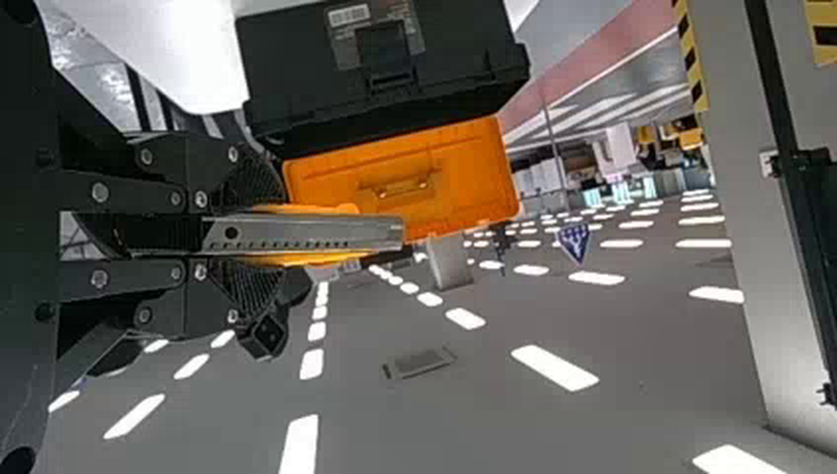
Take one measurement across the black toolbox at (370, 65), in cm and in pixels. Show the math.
Real size ≈ 32.5 cm
Edges: (251, 91), (512, 36)
Apparent size = √((512 - 251)² + (91 - 36)²) = 267 px
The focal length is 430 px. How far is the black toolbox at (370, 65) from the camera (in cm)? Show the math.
Depth = focal length · real size / apparent size = 430 · 32.5 / 267 = 52.3 cm
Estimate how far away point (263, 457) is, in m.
3.54
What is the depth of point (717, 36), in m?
2.19
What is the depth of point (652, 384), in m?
3.33
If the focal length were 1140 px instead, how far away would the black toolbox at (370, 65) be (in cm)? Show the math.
Depth = focal length · real size / apparent size = 1140 · 32.5 / 267 = 138.8 cm
